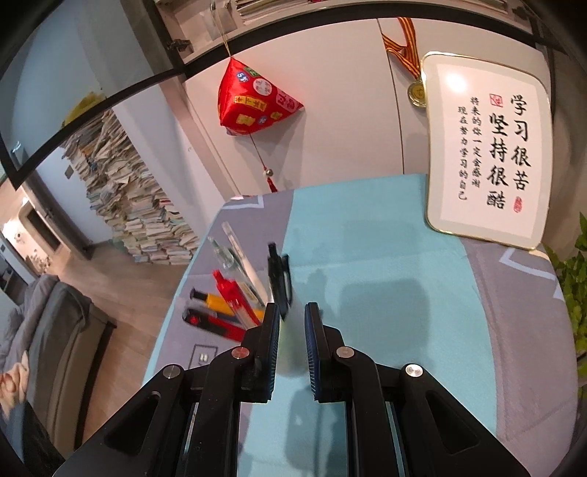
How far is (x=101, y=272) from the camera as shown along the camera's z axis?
5.441 feet

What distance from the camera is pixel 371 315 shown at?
22.4cm

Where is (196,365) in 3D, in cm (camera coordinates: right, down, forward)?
(-12.1, 14.6, 24.2)

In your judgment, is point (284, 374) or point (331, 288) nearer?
point (284, 374)

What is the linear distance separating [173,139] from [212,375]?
66.5 centimetres

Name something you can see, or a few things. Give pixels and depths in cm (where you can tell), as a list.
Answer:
- pens (228, 308)
- green plant (576, 279)
- framed calligraphy board (488, 147)
- black pen (279, 279): 15.1 cm

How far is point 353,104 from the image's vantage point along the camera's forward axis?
0.441 meters

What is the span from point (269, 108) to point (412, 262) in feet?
1.338

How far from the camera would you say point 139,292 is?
48.76 inches

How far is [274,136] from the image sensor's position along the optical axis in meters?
0.551

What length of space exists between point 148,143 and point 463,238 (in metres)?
0.807

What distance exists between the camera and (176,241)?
108.3cm

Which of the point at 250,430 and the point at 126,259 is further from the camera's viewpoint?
the point at 126,259

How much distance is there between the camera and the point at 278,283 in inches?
5.95

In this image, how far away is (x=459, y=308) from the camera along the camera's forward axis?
0.189 meters

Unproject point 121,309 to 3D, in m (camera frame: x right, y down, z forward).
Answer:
(-1.169, 0.402, 1.194)

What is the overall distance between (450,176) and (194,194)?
2.307 ft

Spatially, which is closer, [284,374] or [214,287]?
[284,374]
